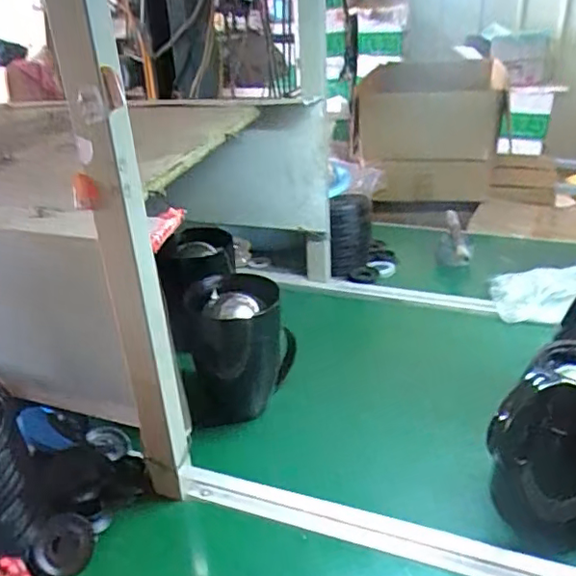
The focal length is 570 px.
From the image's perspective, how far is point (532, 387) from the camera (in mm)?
561

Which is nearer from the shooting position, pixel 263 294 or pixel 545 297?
pixel 263 294

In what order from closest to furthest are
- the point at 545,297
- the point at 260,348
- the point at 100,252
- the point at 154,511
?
the point at 100,252
the point at 154,511
the point at 260,348
the point at 545,297

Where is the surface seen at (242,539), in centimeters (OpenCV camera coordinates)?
(-5.1, 27.9, 63.1)

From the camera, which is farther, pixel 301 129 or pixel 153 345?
pixel 301 129

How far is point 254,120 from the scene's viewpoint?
101.4 cm

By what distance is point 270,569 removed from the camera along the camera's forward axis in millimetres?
600

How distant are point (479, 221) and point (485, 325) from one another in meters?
0.849

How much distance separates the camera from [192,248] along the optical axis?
2.948 ft

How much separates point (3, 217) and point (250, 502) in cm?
43.6

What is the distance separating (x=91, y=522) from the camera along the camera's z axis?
638 mm

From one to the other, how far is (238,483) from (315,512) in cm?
10.2

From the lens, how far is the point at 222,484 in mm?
701

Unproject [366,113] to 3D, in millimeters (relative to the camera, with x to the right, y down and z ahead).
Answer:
(305, -678, 2212)

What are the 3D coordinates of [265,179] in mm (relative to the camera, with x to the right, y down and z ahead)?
(-44, -211, 1113)

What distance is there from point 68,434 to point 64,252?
27.9cm

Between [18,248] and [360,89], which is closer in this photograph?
[18,248]

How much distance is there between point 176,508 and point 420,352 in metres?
0.510

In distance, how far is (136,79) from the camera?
1657 mm

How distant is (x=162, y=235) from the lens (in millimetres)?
569

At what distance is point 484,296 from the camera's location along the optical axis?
1.091 meters

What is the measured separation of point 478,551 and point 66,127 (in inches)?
32.20

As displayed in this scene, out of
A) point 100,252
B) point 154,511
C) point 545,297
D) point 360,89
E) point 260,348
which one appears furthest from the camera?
point 360,89
